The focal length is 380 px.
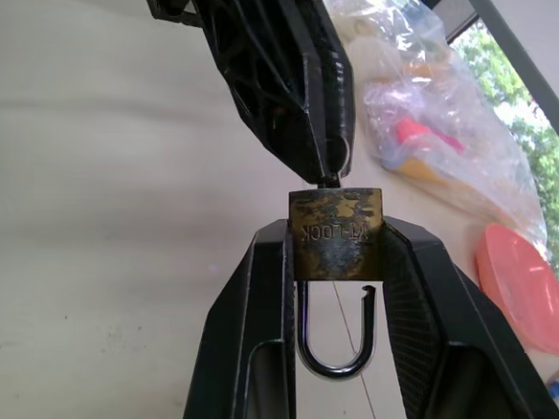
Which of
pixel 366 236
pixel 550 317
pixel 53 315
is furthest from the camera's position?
pixel 550 317

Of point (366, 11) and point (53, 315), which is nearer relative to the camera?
point (53, 315)

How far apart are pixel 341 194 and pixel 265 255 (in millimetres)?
29

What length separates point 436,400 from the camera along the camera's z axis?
0.204 feet

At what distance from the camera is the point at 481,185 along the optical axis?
1.457ft

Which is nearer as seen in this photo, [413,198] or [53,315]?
[53,315]

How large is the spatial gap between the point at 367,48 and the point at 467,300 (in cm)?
47.4

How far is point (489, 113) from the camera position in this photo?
1.462 feet

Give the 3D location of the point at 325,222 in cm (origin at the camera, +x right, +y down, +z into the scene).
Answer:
(1.2, 0.3, 9.5)

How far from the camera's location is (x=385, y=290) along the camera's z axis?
8.8cm

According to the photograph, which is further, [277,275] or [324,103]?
[324,103]

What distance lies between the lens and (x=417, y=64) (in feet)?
1.532

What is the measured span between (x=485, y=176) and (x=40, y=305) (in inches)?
18.18

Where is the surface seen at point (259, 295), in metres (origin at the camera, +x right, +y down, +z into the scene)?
(-0.003, 0.015, 0.067)

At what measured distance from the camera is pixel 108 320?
0.616ft

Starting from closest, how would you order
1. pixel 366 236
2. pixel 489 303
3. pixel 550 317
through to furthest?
pixel 489 303
pixel 366 236
pixel 550 317

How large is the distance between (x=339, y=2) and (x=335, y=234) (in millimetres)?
517

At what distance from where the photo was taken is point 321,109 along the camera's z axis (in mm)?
96

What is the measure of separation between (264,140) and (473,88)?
437mm

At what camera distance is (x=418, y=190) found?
453 millimetres

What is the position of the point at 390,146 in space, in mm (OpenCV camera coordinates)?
(117, -66, 401)

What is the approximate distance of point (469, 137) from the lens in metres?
0.459

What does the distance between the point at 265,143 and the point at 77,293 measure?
13.9 cm
